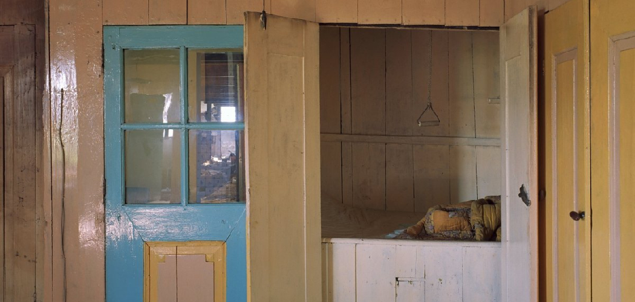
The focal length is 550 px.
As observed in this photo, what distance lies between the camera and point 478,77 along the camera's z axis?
18.7 feet

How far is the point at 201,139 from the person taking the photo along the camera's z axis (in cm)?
316

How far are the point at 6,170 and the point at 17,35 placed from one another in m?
0.95

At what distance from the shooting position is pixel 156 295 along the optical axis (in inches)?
125

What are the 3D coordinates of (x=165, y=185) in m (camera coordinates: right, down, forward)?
(-0.89, 0.20, 3.19)

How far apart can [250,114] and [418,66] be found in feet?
11.1

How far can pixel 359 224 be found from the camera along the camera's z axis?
509cm

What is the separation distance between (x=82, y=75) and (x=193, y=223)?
41.6 inches

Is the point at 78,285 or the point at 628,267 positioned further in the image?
the point at 78,285

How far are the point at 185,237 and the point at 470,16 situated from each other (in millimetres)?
2104

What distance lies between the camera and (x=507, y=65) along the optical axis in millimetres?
3086

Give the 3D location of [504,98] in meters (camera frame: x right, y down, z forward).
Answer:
(1.06, -0.30, 3.12)

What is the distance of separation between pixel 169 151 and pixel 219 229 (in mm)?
540

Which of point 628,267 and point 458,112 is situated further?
point 458,112

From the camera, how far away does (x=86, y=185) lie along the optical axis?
314 cm

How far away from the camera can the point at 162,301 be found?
3.17 metres

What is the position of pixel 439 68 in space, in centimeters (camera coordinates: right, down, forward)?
(129, -87, 580)

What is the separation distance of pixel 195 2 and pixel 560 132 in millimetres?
2091

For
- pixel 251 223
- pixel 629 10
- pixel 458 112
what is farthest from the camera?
pixel 458 112

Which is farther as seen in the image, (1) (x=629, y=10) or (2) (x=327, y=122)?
(2) (x=327, y=122)

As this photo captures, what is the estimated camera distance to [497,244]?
321 cm

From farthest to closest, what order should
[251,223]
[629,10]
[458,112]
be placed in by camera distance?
[458,112] → [251,223] → [629,10]

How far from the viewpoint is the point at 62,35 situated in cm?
312
